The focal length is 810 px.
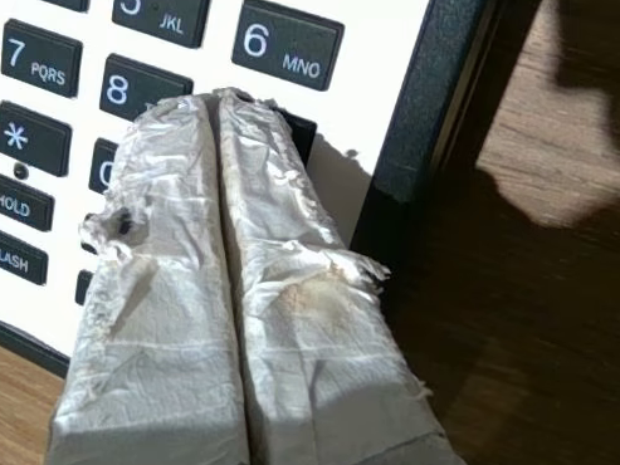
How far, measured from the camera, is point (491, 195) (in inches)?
6.04

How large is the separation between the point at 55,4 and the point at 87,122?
2.0 cm

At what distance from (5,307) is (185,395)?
0.301 ft

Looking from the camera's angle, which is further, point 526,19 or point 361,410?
point 526,19

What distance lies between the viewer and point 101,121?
0.430ft

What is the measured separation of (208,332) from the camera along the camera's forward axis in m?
0.08

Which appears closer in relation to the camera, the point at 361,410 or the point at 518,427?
the point at 361,410

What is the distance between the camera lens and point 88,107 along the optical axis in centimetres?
13.0

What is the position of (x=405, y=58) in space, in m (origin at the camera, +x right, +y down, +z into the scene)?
(0.012, -0.024, 0.114)

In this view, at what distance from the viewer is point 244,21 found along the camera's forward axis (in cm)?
11.7

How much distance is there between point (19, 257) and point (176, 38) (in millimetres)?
55

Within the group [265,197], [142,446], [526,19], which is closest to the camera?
[142,446]

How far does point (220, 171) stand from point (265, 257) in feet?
0.07

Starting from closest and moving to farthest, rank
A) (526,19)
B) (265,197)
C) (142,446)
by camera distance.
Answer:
(142,446) → (265,197) → (526,19)

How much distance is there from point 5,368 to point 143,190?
0.12m

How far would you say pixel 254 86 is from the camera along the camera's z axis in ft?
0.40

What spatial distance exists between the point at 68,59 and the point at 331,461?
83 mm

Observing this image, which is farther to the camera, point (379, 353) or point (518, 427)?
point (518, 427)

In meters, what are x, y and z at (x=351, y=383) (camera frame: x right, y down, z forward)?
(0.003, 0.014, 0.082)

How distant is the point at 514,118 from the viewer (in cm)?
14.8

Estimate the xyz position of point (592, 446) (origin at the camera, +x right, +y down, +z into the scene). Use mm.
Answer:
(50, 39, 165)

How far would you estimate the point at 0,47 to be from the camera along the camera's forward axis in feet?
0.43

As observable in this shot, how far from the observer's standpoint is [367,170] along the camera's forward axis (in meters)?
0.12
